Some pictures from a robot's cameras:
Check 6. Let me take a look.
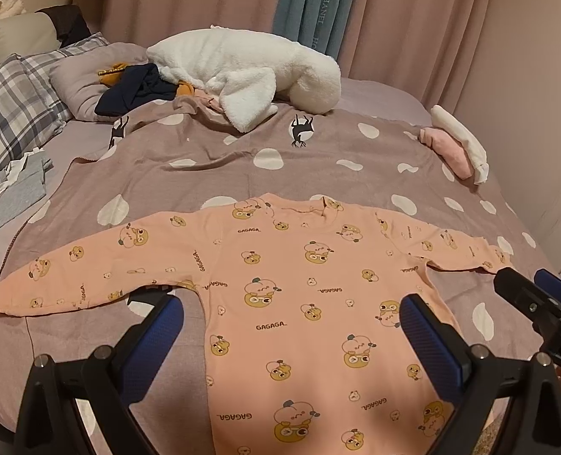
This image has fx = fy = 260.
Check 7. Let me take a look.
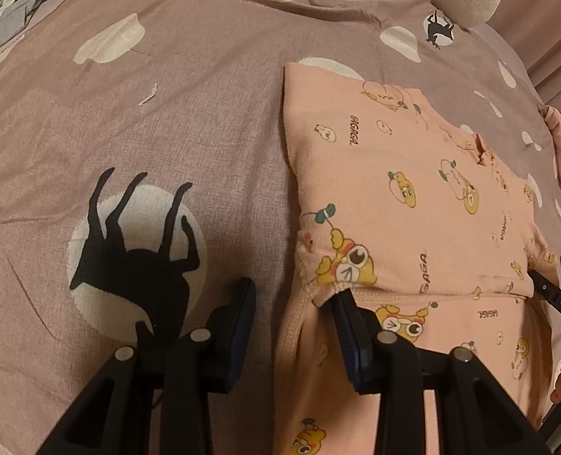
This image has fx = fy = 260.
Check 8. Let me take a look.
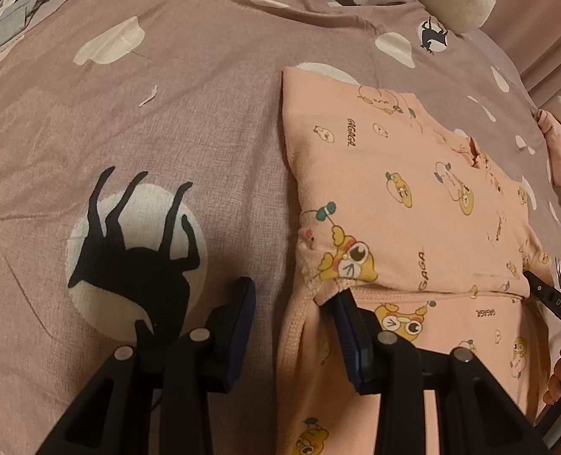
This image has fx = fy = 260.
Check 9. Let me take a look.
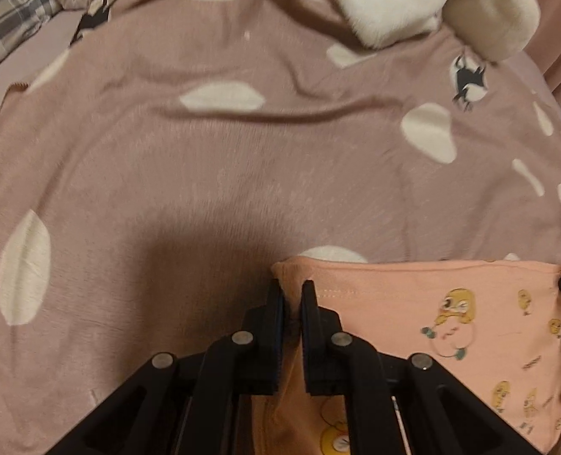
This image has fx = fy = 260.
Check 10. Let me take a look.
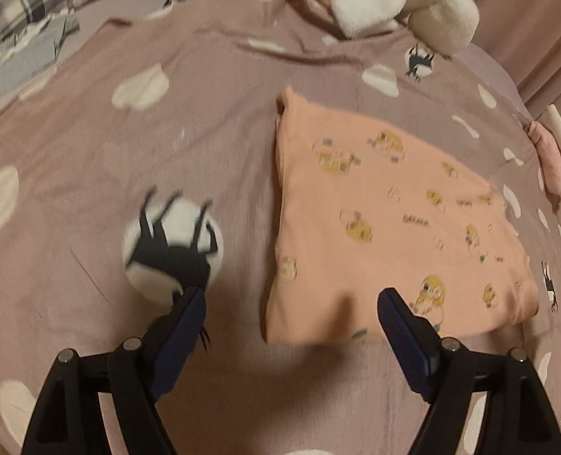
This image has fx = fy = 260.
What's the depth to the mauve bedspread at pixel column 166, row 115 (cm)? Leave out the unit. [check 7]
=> 12.4
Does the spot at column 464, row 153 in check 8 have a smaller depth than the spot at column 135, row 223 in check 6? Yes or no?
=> yes
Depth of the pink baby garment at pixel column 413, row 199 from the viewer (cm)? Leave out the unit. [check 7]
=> 13.2
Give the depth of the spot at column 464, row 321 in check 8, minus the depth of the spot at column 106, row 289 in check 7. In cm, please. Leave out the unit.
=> 4.4
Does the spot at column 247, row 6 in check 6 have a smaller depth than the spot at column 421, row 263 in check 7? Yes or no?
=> no
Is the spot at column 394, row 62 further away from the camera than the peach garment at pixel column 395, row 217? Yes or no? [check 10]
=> yes
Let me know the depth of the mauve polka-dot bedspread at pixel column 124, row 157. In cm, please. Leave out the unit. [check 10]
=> 17.3
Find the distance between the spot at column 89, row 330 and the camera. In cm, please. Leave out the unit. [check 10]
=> 11.7
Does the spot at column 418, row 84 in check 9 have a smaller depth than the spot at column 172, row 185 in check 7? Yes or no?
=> no
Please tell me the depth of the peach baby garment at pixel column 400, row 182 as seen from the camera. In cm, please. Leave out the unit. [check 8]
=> 13.8
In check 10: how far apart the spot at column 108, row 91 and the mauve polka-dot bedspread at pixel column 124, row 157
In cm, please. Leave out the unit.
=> 10.5
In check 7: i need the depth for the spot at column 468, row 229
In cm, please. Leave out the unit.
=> 15.0
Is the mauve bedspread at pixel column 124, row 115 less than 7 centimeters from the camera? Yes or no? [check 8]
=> no
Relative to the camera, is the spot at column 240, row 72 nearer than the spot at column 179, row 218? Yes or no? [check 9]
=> no
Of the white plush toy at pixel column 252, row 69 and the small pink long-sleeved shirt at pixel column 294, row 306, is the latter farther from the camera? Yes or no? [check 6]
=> no
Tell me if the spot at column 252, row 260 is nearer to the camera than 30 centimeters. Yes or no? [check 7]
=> yes
